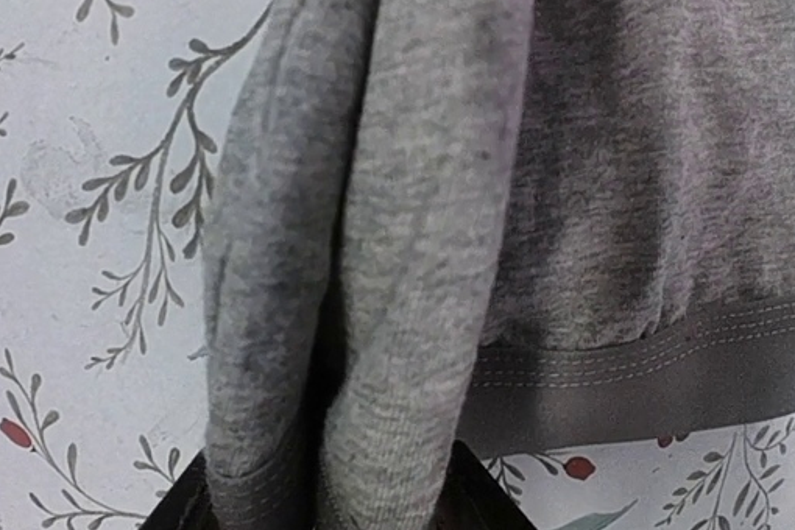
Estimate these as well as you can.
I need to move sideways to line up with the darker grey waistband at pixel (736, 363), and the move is 94 millimetres right.
